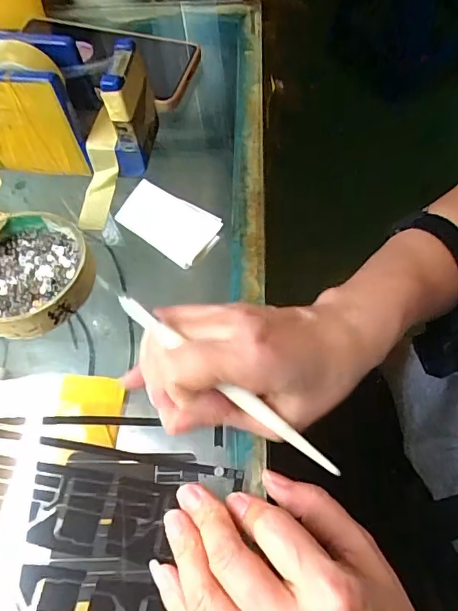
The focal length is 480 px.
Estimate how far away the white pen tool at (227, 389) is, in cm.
23.7
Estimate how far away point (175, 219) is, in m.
0.32
